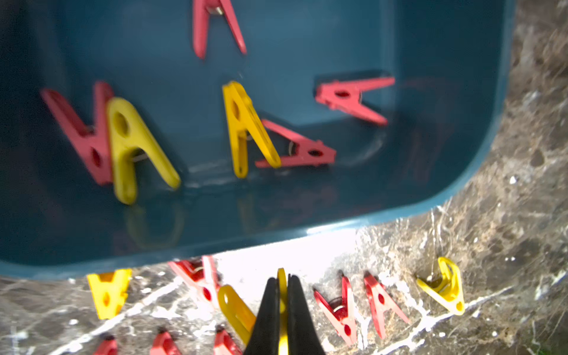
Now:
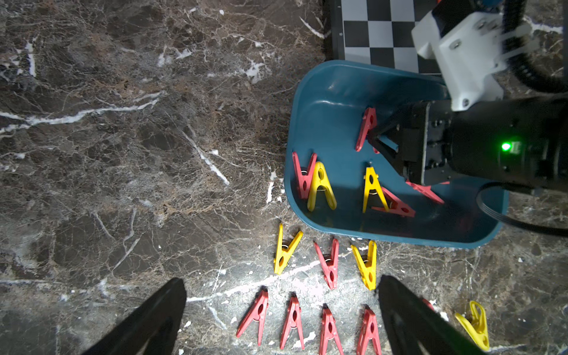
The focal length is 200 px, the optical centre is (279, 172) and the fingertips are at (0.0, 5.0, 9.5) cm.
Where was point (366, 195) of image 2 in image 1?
[234, 144]
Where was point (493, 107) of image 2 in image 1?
out of view
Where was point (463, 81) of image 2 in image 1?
out of view
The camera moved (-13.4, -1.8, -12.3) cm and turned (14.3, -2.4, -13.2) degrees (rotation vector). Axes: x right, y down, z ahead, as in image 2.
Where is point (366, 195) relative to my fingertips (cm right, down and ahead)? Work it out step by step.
Match in image 1: (234, 144)
Lens distortion: small
With the camera's turn undone = (234, 144) rotated by (-14.3, 2.4, 13.2) degrees = (245, 185)
Shift in x = 245 - 366 = -121 px
Pixels from centre = 245 - 279 = -34 px
Depth = (focal length * move right - pixels from centre * move ahead) / shift = (200 * (-13.4) - (-34) * (-12.3)) / (-121) = (-2680 - 418.2) / (-121) = -3098.2 / (-121) = 25.6 cm
Right of the camera ~ 11.3 cm
Down from the camera ~ 2.8 cm
From the fingertips = (right, down, depth) - fingertips = (11.3, 2.8, 25.6) - (0.0, 5.0, 9.5) = (11.3, -2.2, 16.1) cm
Would closing now pinch that exact spot? no
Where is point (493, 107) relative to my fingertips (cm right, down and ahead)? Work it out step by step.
Match in image 1: out of view, so can't triangulate
Depth ~ 14.4 cm
Right of the camera ~ 15.6 cm
Down from the camera ~ -4.4 cm
From the fingertips = (right, down, depth) - fingertips = (15.6, -4.4, 14.4) - (0.0, 5.0, 9.5) = (15.6, -9.4, 4.9) cm
Would closing now pinch that exact spot? no
